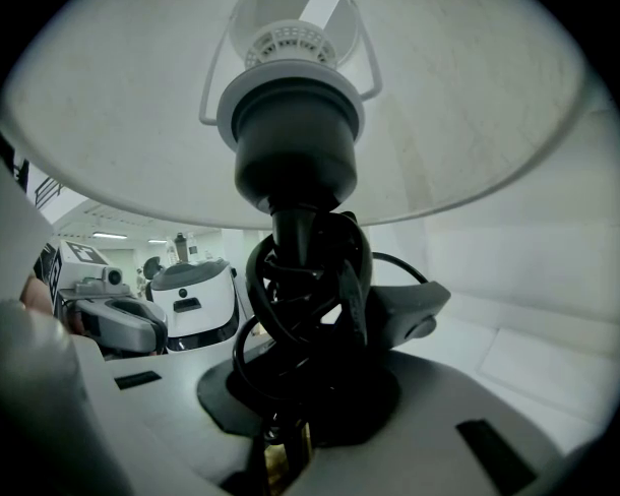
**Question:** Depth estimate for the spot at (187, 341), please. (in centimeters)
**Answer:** Approx. 67.7cm

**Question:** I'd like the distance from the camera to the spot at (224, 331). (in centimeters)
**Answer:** Approx. 80.1cm

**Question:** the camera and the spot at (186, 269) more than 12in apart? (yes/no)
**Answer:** Yes

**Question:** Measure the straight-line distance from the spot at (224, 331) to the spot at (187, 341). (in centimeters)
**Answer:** Approx. 23.5cm

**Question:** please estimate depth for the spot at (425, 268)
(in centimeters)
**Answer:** Approx. 48.5cm

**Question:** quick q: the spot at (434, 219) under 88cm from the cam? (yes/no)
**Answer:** Yes

